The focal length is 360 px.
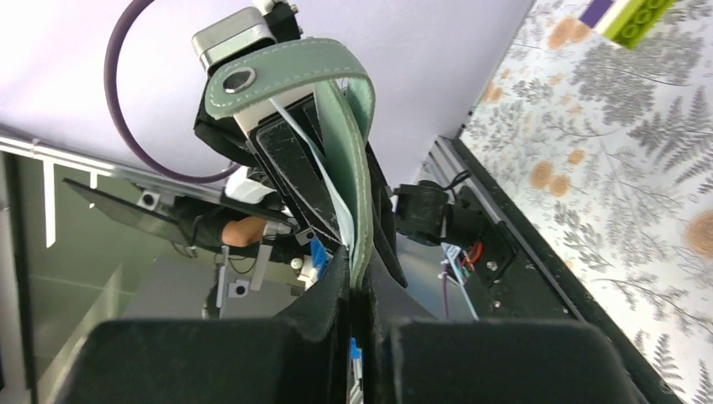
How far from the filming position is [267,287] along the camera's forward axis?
2.720 metres

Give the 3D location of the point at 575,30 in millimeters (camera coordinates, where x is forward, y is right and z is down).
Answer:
(504, 302, -246)

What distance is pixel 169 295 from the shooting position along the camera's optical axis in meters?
2.385

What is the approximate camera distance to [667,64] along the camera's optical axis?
366mm

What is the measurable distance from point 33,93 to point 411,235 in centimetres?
76.9

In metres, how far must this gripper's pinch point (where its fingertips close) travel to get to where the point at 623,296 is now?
0.329

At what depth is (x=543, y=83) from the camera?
537 mm

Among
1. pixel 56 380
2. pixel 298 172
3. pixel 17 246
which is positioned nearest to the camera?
pixel 298 172

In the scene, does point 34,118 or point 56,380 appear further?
point 56,380

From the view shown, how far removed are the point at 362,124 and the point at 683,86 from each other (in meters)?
0.390

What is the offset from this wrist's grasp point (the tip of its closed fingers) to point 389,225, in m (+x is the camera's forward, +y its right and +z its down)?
(0.108, 0.022, -0.004)

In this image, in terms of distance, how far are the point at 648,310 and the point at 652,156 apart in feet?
0.492

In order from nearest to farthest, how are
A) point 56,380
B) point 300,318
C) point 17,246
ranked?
point 300,318, point 17,246, point 56,380

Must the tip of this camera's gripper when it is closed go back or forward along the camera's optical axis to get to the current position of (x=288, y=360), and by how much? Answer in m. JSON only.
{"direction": "back", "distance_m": 0.117}

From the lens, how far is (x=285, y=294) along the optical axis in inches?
107.77

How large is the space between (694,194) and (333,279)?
36.5cm

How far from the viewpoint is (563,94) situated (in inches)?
19.37

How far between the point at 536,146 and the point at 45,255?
11.694 ft

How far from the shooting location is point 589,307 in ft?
1.239

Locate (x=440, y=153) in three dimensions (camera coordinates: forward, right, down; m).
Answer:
(0.802, 0.177, -0.116)

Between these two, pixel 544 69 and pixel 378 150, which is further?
pixel 378 150

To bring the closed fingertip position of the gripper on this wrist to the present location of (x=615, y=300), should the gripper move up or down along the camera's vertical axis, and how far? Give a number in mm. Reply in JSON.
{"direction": "down", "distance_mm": 74}

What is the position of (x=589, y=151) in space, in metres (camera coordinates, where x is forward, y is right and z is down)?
(0.428, 0.273, -0.064)

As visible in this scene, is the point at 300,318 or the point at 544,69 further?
the point at 544,69

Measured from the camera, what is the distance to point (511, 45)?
64.8 centimetres

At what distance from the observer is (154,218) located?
726 millimetres

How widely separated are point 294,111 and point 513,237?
0.400 meters
